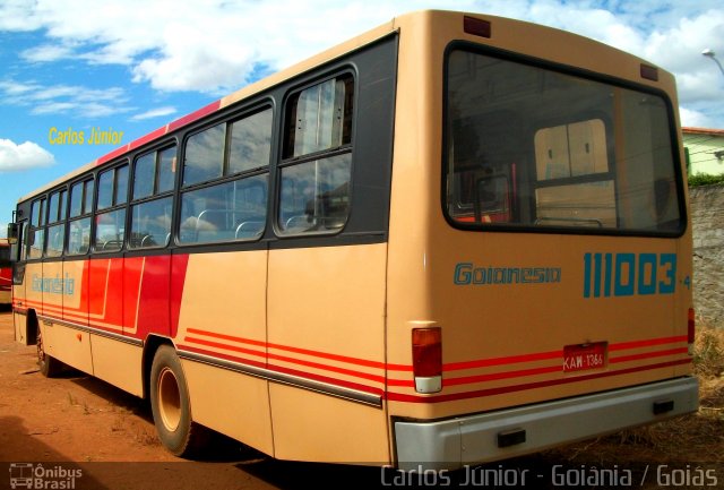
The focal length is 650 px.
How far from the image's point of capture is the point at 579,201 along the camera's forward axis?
427cm

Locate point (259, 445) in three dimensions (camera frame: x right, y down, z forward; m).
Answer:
(-0.71, 1.39, 4.52)

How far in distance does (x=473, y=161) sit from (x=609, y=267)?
4.00 ft

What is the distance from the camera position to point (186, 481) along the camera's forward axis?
5180mm

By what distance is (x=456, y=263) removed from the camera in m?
3.49

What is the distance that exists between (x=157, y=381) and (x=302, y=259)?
282 centimetres

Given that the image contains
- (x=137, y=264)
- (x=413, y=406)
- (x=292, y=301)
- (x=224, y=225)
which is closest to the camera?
(x=413, y=406)

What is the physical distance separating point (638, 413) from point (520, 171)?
5.76 feet

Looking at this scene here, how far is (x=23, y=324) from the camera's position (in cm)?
1094

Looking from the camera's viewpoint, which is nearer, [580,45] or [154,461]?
[580,45]

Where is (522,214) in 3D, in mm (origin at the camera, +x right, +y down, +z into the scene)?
(955, -182, 3895)

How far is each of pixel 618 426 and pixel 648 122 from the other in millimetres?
2167

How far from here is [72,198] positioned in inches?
350

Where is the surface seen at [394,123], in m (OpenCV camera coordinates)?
(0.18, -0.67, 3.59)

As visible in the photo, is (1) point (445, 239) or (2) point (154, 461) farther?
(2) point (154, 461)

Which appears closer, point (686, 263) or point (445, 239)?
point (445, 239)

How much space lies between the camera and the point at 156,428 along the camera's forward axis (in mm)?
6188

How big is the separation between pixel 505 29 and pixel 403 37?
0.70 meters

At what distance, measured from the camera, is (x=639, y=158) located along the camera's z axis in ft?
15.2

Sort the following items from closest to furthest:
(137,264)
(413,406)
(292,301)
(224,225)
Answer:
(413,406) < (292,301) < (224,225) < (137,264)

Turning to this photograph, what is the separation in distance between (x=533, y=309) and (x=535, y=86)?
139 centimetres

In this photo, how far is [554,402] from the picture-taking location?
12.6 feet

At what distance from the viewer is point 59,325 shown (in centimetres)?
915
